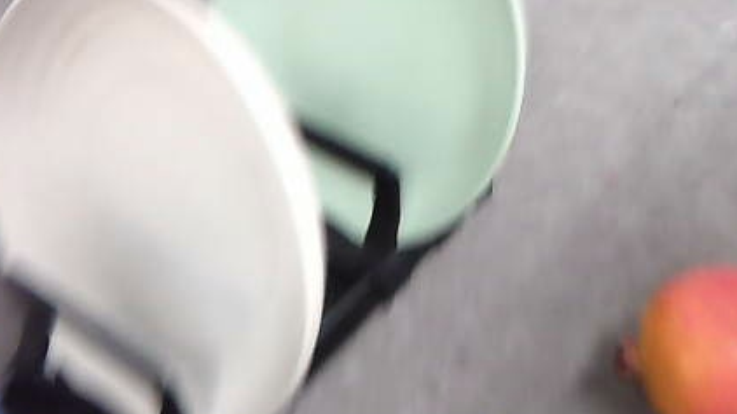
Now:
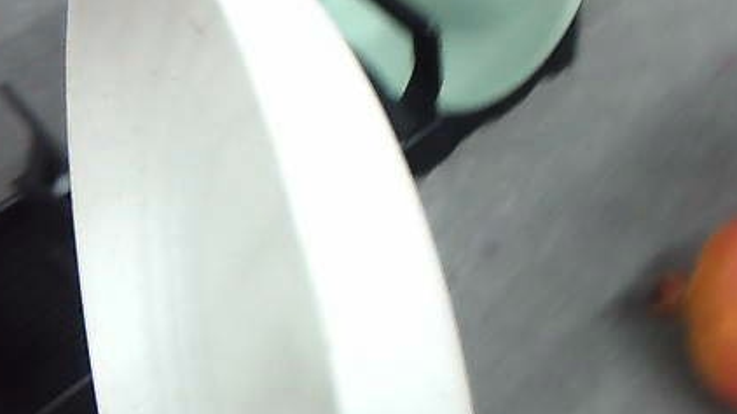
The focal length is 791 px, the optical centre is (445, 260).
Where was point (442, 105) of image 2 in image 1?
[400, 241]
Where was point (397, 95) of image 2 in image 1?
[360, 237]
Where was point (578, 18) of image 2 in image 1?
hidden
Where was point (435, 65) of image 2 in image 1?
[396, 204]
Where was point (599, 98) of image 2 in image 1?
[519, 219]
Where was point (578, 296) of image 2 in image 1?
[546, 379]
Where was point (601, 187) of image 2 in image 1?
[540, 289]
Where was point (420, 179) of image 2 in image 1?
[384, 306]
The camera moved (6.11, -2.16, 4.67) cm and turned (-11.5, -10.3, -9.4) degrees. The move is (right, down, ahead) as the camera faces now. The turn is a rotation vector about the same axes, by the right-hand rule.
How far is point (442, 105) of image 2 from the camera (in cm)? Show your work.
In image 1: (400, 241)
Lens distortion: small
Without the rotation = (400, 241) rotated by (11.5, 10.3, 9.4) degrees = (561, 83)
Parallax in x = 561 − 442 = 119 px
Pixels from centre = 561 − 445 = 116 px
Depth = (focal length × move right − pixels from centre × move ahead) ÷ parallax = (791 × 6.11 − 116 × 4.67) ÷ 119 = (4833.01 − 541.72) ÷ 119 = 4291.29 ÷ 119 = 36.1 cm
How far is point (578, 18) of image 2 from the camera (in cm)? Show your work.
In image 1: hidden, so can't triangulate
Depth by eye ≈ 42.0 cm
